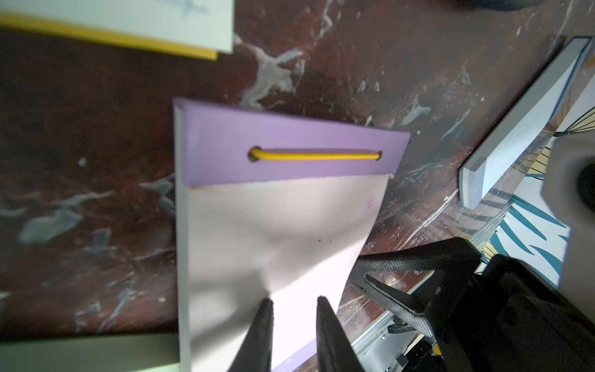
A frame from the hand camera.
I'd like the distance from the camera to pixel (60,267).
0.062 m

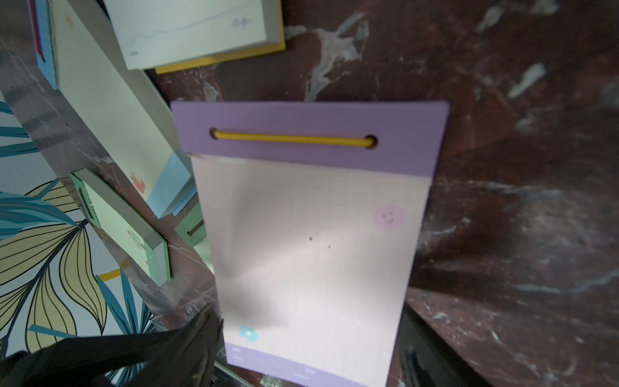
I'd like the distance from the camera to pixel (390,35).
0.067 m

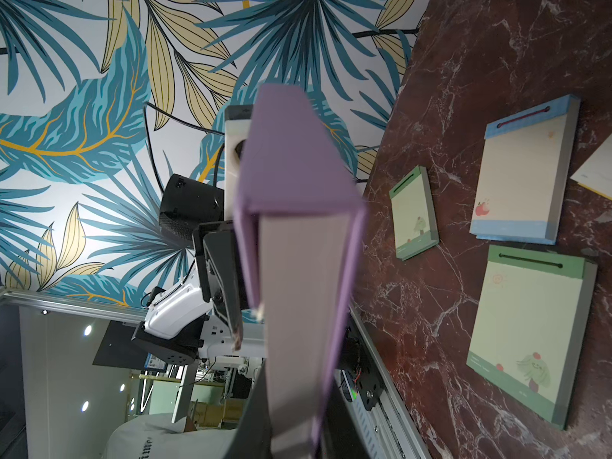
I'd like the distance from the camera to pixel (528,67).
0.347 m

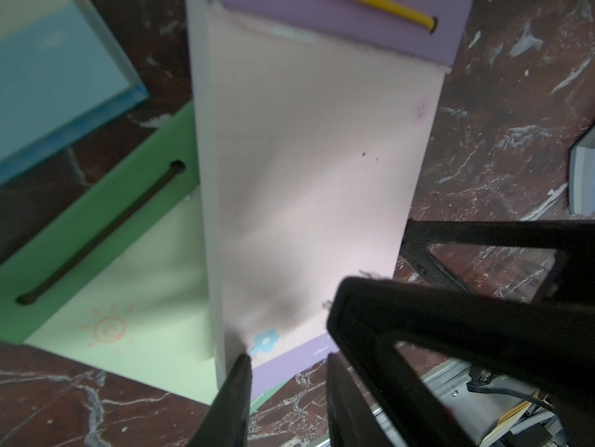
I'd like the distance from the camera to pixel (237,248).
0.075 m

